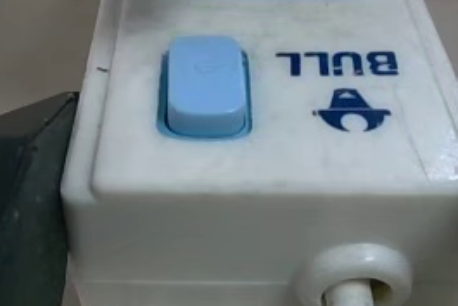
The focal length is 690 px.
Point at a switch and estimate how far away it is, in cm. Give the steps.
Pixel: (204, 89)
Endpoints: (161, 88), (249, 88)
Size in the image = 249 - 161 = 88 px
True size: about 1.2 cm
Depth = focal length * true size / size in the image = 690 * 1.2 / 88 = 9.4 cm
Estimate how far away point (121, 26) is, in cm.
11.0
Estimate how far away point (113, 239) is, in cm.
8.9
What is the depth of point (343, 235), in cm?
8.7
